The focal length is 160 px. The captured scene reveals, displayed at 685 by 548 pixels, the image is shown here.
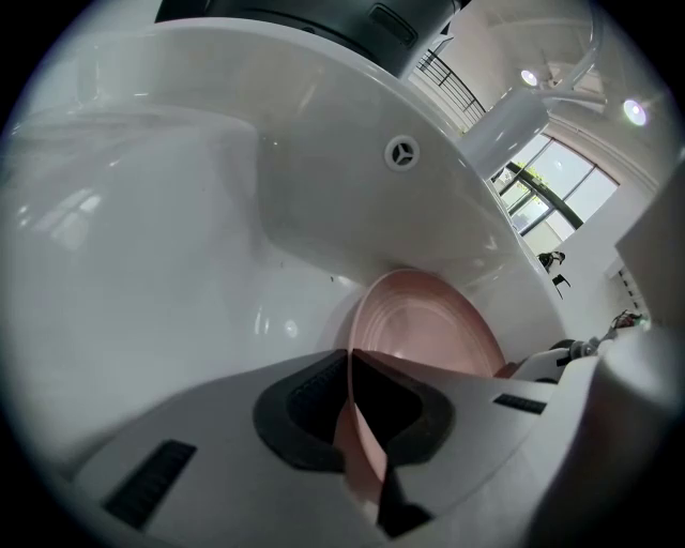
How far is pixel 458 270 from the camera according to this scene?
20.3 centimetres

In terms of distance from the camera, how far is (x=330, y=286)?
0.142m

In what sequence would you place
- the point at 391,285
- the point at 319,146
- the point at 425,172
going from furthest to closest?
1. the point at 391,285
2. the point at 425,172
3. the point at 319,146

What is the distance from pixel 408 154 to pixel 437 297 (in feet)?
0.560

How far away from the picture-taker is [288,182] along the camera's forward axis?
0.101 metres

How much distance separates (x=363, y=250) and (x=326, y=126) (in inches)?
4.23

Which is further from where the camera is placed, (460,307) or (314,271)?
(460,307)

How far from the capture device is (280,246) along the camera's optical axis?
123 millimetres

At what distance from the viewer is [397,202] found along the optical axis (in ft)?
0.411

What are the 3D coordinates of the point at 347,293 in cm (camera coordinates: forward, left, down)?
(14.9, -0.2, 2.2)

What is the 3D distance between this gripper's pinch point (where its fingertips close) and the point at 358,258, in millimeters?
82

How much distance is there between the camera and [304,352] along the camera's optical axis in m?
0.108

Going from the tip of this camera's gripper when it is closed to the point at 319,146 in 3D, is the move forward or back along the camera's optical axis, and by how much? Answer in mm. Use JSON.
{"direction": "back", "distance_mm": 22}

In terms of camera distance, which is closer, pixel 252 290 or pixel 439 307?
pixel 252 290

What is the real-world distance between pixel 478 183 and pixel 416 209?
0.232 feet

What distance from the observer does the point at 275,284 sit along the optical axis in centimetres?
11.3

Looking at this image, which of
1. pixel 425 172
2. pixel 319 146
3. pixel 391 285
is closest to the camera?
pixel 319 146

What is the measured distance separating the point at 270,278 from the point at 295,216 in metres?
0.052

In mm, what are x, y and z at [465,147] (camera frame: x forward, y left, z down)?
(117, -122, -126)

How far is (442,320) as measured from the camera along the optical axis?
190mm

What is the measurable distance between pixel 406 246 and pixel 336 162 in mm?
106

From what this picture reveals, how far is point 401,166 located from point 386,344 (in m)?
0.158

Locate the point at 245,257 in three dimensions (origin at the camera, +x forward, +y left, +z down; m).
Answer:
(0.095, 0.065, -0.009)

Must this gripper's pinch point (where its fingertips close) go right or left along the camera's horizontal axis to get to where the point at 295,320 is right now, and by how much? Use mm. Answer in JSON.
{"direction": "left", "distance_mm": 44}

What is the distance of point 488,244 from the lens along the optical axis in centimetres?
17.3

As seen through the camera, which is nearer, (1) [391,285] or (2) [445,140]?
(2) [445,140]

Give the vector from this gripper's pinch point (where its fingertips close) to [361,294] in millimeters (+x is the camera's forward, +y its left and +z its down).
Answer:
(46, -8, -29)
